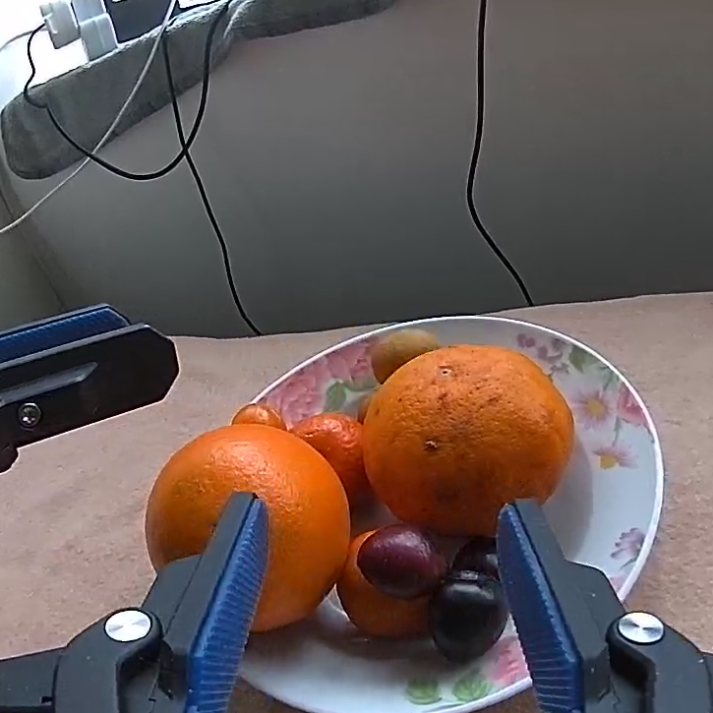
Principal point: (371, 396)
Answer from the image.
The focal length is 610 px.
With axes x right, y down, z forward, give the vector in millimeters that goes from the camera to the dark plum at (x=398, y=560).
(6, 56, 162)
